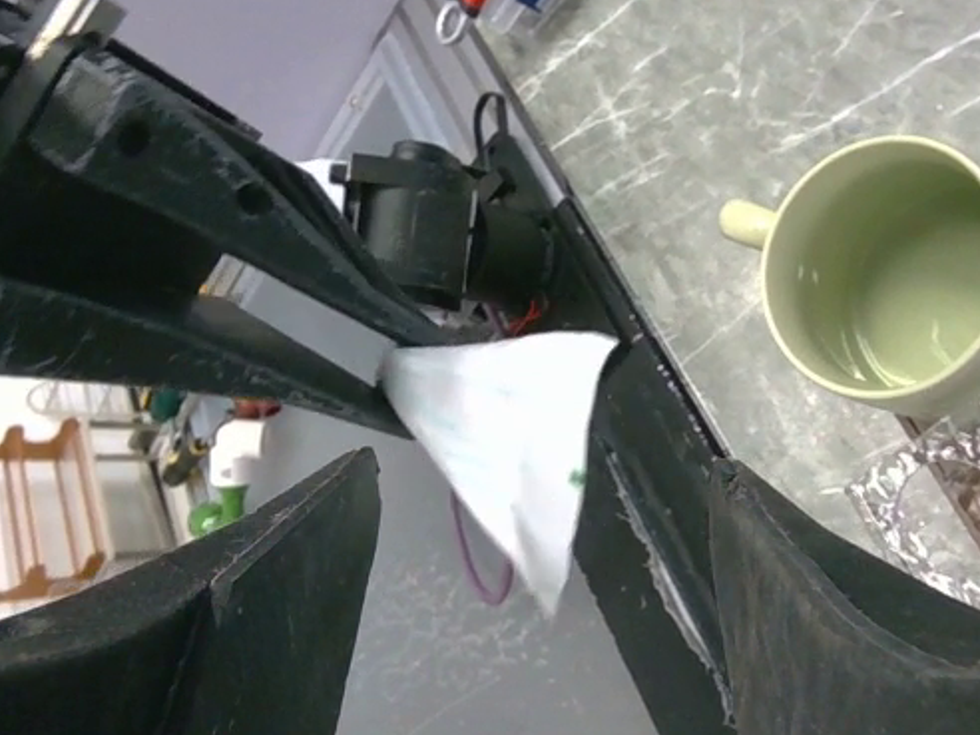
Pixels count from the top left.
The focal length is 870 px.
Give me the side offset to the pale green mug located at x=929, y=259, measured from the fingertips. Give it in cm. 15.5 right
how far ahead along the gripper direction is the pale green mug located at x=929, y=259
Give it in cm. Leave out the unit. 18.5
